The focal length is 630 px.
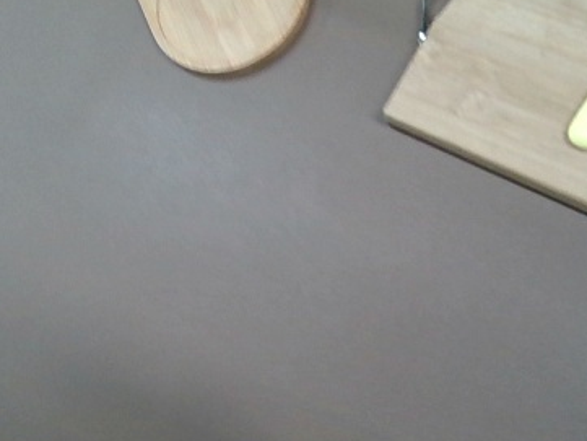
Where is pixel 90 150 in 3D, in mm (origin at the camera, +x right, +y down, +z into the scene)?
(-169, -57, 532)

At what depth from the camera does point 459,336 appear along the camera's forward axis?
42.0cm

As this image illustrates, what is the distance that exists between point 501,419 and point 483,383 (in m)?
0.025

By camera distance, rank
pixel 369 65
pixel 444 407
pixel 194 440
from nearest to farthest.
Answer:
1. pixel 444 407
2. pixel 194 440
3. pixel 369 65

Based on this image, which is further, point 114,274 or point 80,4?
point 80,4

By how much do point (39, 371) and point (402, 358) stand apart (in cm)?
28.5

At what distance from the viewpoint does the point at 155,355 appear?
18.45 inches

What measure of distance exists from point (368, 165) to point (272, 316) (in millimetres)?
131

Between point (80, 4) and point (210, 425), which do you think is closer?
point (210, 425)

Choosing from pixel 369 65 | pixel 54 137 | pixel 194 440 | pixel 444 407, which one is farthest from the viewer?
pixel 54 137

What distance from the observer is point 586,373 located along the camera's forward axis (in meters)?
0.395

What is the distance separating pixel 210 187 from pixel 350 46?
0.501ft

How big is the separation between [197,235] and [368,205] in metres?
0.133

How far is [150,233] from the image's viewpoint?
0.498 meters

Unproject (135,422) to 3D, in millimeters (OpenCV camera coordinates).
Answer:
(-118, 151, 458)

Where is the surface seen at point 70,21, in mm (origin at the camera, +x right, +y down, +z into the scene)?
(-197, -174, 573)

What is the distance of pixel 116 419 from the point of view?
1.518ft

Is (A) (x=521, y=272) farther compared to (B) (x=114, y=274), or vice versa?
(B) (x=114, y=274)

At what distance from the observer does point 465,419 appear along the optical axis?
404 mm

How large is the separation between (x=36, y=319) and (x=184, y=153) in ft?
0.590

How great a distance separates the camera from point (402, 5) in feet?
1.630

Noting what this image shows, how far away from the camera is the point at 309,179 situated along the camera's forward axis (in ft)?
1.566

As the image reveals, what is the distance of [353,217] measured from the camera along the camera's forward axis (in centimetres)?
46.1
